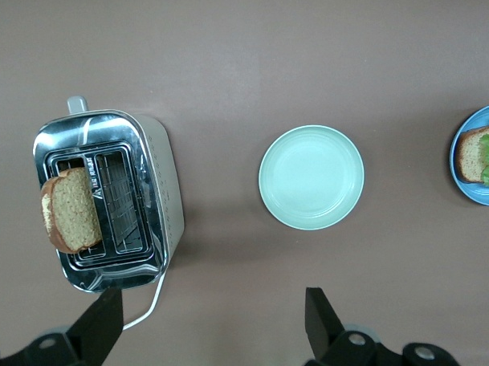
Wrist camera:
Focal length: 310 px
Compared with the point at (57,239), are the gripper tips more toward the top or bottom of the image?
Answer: bottom
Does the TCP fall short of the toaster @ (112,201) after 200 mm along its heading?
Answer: yes
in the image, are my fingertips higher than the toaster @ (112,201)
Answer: no
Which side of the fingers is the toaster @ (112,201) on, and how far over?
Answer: 15.8 cm left
